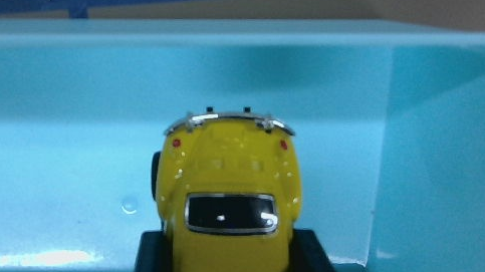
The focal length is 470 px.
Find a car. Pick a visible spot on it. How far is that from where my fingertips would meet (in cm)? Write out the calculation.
Where the fingertips would meet: pixel (227, 257), depth ≈ 16.0 cm
Car: pixel (225, 170), depth ≈ 14.0 cm
Ahead = object depth - fingertip depth = 14.0 - 16.0 = -2.0 cm
Right of the fingertips ≈ -0.2 cm
Down from the fingertips ≈ -3.3 cm
Straight-line distance = √(ahead² + right² + down²) = √((-2.0)² + (-0.2)² + (-3.3)²) = 3.9 cm
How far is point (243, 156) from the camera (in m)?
0.143
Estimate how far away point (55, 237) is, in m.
0.285
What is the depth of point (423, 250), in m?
0.240
